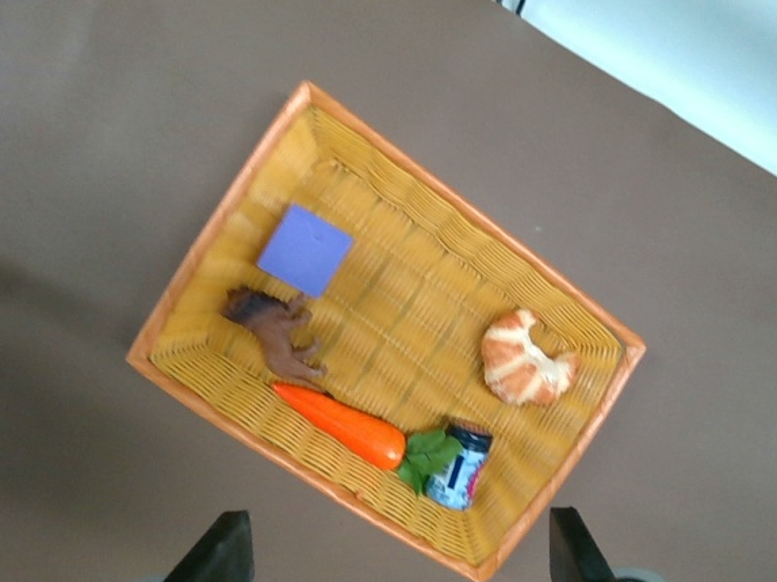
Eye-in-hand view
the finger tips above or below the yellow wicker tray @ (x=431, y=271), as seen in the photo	Below.
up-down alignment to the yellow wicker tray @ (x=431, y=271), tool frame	2.9 inches up.
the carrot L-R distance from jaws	2.0 inches to the left.
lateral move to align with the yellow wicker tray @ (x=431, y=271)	0.4 inches to the right.
